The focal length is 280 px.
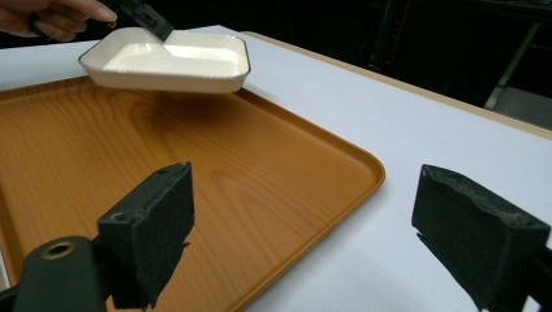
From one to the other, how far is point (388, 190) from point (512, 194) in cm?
12.0

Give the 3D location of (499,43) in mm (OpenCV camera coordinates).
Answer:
(984, -495, 1236)

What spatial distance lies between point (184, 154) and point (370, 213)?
0.585 feet

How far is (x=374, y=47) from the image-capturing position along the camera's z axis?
1542mm

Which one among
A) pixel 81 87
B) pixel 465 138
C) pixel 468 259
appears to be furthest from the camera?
pixel 81 87

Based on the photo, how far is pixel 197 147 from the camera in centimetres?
28.4

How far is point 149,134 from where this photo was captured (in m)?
0.296

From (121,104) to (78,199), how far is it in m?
0.160

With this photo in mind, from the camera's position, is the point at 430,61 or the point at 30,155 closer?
the point at 30,155

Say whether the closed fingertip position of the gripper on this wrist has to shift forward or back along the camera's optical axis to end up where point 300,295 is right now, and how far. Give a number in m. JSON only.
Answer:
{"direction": "forward", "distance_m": 0.063}

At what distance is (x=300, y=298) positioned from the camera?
0.573 feet

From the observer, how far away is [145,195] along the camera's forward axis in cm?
7.1

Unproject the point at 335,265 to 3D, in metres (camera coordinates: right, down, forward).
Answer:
(0.041, 0.076, 0.194)

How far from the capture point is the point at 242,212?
22.0cm

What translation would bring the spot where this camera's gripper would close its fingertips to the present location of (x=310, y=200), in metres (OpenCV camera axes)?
(0.020, 0.031, 0.123)

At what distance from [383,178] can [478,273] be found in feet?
0.589

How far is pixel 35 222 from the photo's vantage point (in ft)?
0.652

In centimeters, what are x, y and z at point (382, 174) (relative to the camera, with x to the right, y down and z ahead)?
(9.5, 1.7, 25.3)

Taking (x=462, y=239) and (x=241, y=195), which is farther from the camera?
(x=241, y=195)

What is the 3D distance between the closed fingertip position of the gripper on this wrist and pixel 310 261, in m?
0.108

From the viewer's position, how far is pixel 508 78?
1277 millimetres

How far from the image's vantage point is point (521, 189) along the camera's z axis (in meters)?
0.270

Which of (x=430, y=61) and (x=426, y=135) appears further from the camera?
(x=430, y=61)

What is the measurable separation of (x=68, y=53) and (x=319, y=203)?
516 mm

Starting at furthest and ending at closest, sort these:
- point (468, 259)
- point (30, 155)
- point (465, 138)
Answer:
1. point (465, 138)
2. point (30, 155)
3. point (468, 259)

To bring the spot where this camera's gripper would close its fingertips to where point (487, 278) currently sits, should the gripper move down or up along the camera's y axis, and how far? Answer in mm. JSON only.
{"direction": "down", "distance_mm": 25}

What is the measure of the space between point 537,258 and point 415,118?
338mm
